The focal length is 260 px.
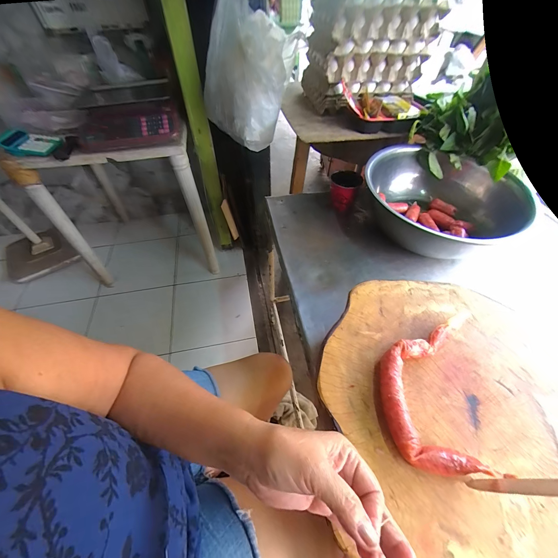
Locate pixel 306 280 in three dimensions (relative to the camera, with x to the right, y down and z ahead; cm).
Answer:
(6.2, 0.4, 58.6)

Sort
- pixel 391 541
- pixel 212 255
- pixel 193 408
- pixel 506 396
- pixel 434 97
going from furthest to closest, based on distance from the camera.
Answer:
pixel 212 255 > pixel 434 97 > pixel 506 396 > pixel 193 408 > pixel 391 541

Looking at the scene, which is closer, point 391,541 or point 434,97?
point 391,541

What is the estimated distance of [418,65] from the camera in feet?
2.401

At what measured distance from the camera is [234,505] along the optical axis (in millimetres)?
375

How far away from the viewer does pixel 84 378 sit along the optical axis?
241mm

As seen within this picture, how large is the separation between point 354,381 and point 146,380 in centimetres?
26.7

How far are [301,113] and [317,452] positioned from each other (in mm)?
828

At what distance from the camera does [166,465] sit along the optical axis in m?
0.321

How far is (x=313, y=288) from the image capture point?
569 millimetres

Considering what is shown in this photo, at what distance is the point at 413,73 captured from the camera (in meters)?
0.760

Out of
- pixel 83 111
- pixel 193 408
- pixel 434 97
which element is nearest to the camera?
pixel 193 408

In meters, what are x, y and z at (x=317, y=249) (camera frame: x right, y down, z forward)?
(0.097, -0.075, 0.640)

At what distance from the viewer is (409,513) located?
0.884ft

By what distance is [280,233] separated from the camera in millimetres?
665

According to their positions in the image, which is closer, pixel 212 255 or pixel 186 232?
pixel 212 255

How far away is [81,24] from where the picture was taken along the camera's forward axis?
0.889 meters

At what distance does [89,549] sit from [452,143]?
0.909m

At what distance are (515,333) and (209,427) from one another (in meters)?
0.477

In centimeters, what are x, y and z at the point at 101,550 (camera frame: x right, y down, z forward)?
(-12.3, 18.8, 17.7)

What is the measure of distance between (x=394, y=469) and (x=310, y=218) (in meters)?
0.580

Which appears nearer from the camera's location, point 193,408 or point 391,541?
point 391,541

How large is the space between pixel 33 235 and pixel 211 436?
181.2 cm
